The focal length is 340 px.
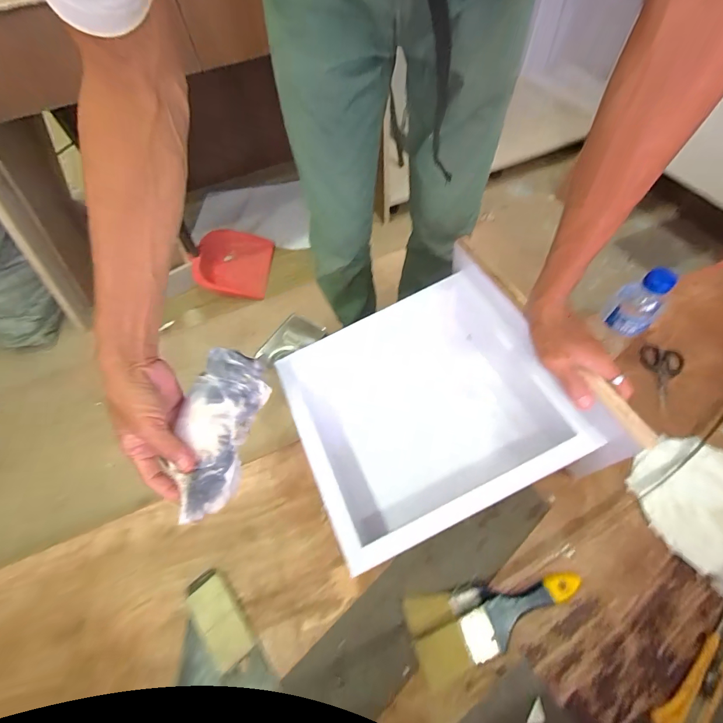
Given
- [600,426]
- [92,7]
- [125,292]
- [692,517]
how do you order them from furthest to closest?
[692,517] → [600,426] → [125,292] → [92,7]

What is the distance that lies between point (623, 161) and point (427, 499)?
426mm

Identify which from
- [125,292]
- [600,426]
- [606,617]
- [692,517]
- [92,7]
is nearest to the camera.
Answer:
[92,7]

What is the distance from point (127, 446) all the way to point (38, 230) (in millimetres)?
1015

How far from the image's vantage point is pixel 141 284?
1.085 ft

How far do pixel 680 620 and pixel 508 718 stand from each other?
0.249m

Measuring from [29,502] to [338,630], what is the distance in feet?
3.132

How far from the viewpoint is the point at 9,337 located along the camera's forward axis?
101.8cm

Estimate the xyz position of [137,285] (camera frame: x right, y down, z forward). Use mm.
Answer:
(-215, -73, 328)

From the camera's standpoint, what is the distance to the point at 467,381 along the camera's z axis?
55.4cm

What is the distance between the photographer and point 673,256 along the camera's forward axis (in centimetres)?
123.4

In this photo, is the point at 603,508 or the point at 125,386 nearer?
the point at 125,386

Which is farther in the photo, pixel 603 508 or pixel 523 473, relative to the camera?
pixel 603 508

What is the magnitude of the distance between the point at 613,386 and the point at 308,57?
52.0cm

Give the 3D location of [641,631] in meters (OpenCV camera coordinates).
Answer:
(0.348, 0.336, 0.426)

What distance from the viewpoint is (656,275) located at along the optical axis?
438 millimetres

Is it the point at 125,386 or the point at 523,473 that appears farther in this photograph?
the point at 523,473

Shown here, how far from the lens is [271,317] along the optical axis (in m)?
1.201

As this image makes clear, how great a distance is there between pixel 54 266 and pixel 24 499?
0.654 metres

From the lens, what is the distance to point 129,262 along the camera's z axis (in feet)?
1.050

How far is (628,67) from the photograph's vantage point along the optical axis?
0.238 m

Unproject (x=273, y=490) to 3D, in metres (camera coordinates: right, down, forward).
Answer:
(-0.137, 0.199, 0.530)

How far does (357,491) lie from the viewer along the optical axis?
19.29 inches
